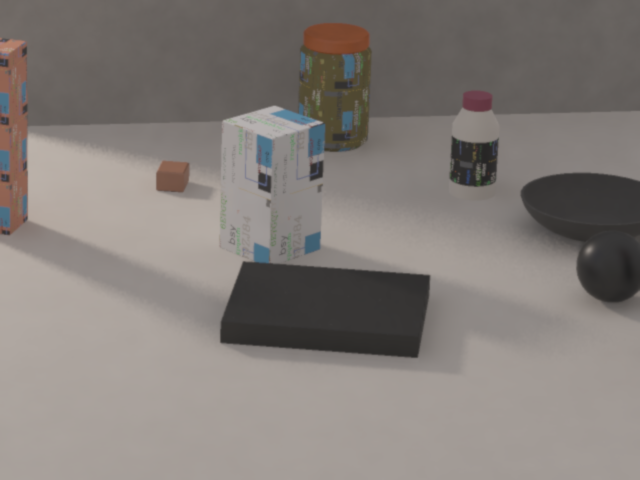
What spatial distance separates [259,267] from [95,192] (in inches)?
11.68

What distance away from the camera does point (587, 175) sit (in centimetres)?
264.0

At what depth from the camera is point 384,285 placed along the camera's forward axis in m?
2.38

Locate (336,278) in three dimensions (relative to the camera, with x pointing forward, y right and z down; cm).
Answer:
(238.9, 1.5, 3.5)

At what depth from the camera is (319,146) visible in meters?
2.47

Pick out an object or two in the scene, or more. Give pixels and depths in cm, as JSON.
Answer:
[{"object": "jar", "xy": [336, 83], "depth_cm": 274.3}, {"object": "box", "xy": [271, 185], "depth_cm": 243.6}]

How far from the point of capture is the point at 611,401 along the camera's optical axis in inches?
87.07

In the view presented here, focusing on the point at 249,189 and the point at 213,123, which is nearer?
the point at 249,189

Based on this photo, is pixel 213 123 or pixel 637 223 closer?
pixel 637 223

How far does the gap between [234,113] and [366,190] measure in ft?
0.97

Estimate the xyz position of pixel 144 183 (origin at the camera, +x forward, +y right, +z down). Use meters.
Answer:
(2.667, -0.180, -0.058)

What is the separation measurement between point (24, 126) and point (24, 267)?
15.3 cm

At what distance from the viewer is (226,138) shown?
2464 millimetres

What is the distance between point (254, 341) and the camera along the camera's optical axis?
229.2 cm

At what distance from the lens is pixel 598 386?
88.16 inches

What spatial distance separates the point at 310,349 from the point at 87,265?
278mm

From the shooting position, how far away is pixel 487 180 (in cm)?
265.1

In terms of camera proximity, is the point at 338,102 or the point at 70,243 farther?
the point at 338,102
